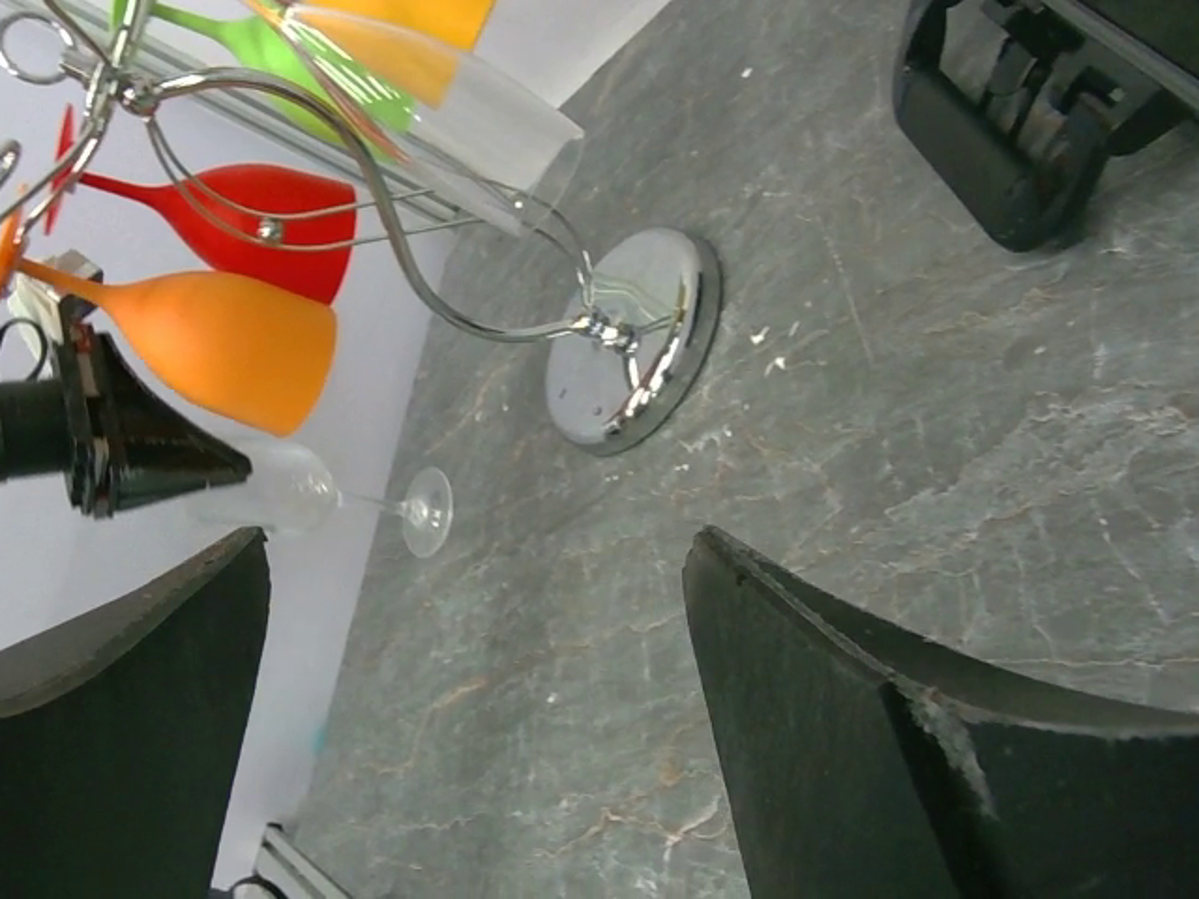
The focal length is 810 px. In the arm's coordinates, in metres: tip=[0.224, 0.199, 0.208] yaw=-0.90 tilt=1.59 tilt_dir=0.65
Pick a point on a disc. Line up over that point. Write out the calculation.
Disc: pixel (656, 272)
Spot straight below the gripper: (1078, 751)
Gap right in the image ≈ -0.089 m
Gap up in the image ≈ 0.305 m
Image right, in the arm's axes = (cos(yaw), sin(yaw)) = (cos(-0.90), sin(-0.90)) = (0.622, -0.783)
Image up, in the arm's axes = (-sin(yaw), cos(yaw)) = (0.783, 0.622)
Move = gap right × image right + gap up × image up = -0.089 × (0.622, -0.783) + 0.305 × (0.783, 0.622) = (0.183, 0.259) m
New position = tip + move = (0.224, 0.199) + (0.183, 0.259) = (0.407, 0.458) m
Distance to move = √(0.183² + 0.259²) = 0.317 m
Lined up already (within 0.02 m)? 0.317 ≥ 0.02, so no
